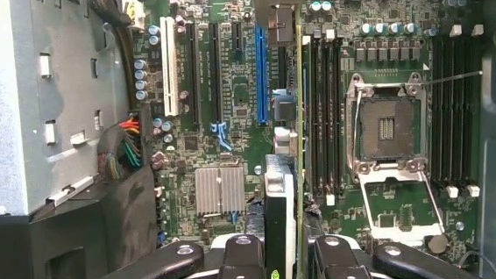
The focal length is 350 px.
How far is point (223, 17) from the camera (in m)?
0.312
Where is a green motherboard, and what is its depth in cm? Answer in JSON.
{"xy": [213, 113], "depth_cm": 31.9}
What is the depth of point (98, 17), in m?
0.263
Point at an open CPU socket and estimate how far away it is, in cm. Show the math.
Location: (388, 126)
Edge pixels: (347, 164), (426, 154)
Size in the image = sqrt((426 - 347)**2 + (164 - 154)**2) = 80 px
Physical size ~ 7.7 cm
Depth = focal length * physical size / size in the image = 350 * 7.7 / 80 = 33.7 cm
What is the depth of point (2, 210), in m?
0.173
